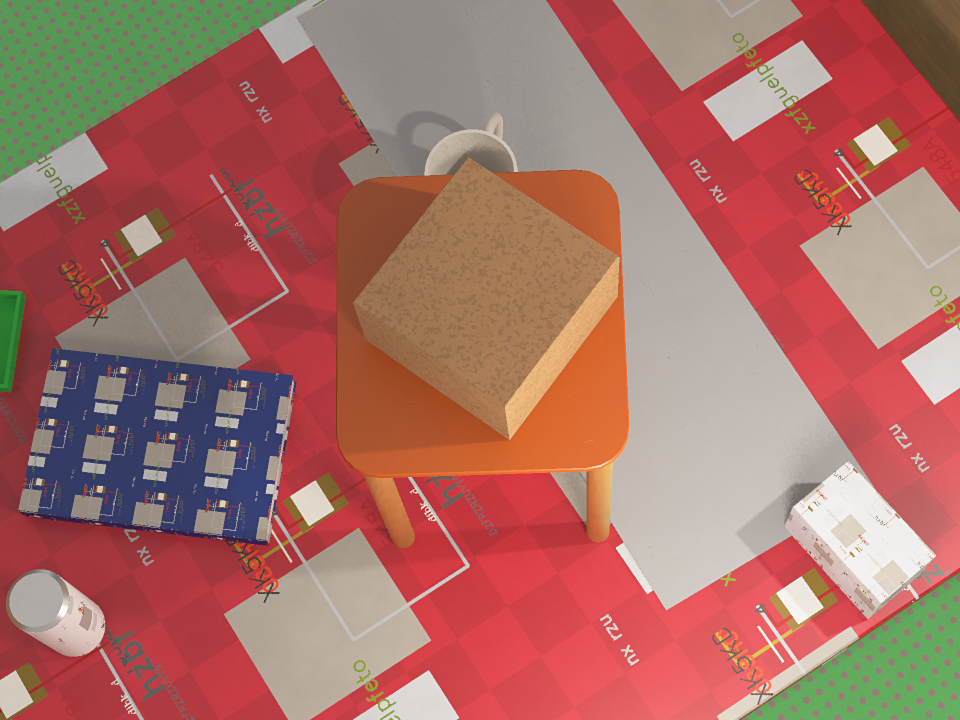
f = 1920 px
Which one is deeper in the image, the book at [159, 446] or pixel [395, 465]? Probably the book at [159, 446].
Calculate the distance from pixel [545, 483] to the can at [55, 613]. It's about 1.5 ft.
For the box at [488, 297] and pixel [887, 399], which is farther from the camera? Pixel [887, 399] is farther.
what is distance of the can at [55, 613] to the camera 5.2 ft.
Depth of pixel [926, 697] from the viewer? It's about 8.3 ft away.
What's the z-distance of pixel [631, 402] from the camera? 5.7 ft from the camera.
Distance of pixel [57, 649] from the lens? It's about 5.5 ft away.
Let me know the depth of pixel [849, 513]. The depth is 5.3 ft.
